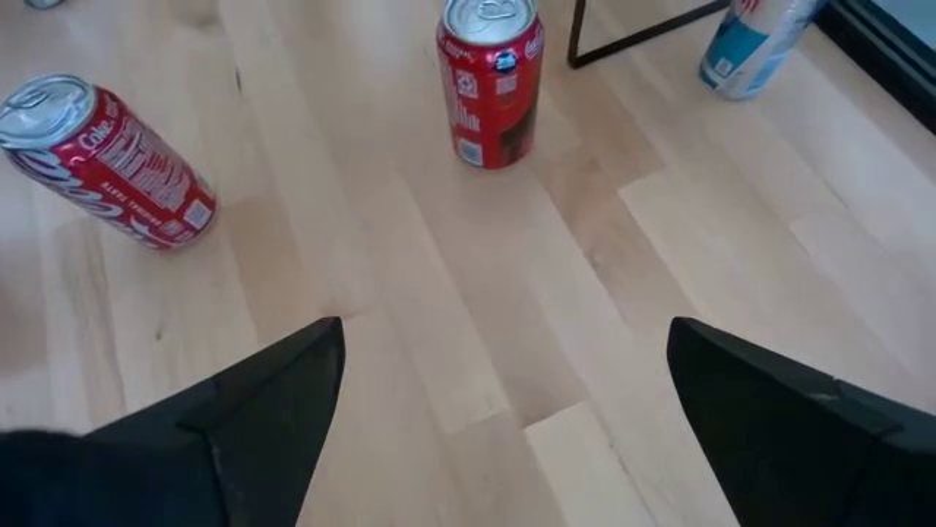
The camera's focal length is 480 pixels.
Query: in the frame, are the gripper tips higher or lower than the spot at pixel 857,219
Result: Lower
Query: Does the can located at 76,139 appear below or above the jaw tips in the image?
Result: Above
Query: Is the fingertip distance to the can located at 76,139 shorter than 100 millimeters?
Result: No
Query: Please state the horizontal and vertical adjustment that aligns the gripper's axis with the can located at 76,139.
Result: Left by 221 millimeters, then up by 29 millimeters
